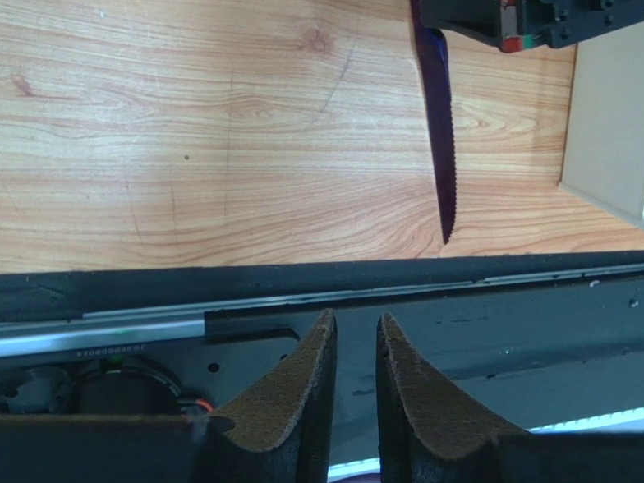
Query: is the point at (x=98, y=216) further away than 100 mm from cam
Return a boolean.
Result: true
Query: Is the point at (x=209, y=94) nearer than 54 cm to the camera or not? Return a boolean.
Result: true
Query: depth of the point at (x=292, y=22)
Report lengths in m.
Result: 0.255 m
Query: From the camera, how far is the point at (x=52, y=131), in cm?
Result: 25.1 cm
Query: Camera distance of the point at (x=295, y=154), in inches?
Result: 11.0 in
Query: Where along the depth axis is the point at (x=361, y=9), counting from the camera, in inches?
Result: 10.2 in
